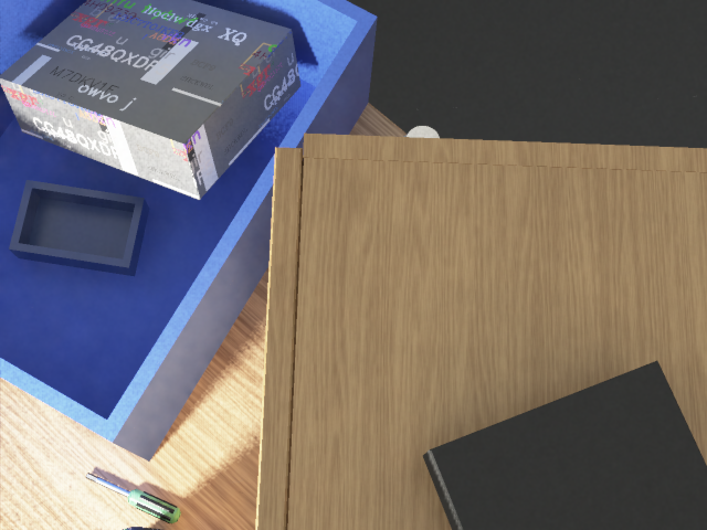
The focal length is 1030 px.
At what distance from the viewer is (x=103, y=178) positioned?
0.978m

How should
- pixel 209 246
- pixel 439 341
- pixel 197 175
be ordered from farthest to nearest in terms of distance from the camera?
pixel 209 246 > pixel 197 175 > pixel 439 341

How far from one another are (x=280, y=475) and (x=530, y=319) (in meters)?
0.144

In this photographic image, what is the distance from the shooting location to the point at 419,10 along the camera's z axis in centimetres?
193.5

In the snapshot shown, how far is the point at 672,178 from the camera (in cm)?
52.8

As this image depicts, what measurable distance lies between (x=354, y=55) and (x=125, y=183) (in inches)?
10.78

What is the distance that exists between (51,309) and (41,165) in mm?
143

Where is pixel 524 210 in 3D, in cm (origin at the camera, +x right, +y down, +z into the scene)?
(8.7, -2.8, 52.1)

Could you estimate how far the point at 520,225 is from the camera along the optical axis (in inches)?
20.43

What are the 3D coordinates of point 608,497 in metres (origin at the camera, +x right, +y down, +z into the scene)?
(0.112, 0.103, 0.453)

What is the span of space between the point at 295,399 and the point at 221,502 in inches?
17.56

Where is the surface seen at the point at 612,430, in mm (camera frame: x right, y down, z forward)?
(116, 74, 461)

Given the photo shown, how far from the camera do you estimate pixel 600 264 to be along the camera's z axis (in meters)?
0.515

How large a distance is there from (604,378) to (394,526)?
12.4 centimetres

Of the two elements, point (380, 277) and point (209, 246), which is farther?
point (209, 246)

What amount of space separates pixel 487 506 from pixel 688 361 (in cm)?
13.2

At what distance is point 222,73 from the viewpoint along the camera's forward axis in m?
0.862

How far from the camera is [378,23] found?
192.5 centimetres

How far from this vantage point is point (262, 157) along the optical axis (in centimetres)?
98.9

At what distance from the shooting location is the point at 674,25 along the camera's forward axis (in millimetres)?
1943

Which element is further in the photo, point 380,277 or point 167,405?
point 167,405

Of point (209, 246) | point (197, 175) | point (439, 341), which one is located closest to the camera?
point (439, 341)

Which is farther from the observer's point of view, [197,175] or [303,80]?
[303,80]
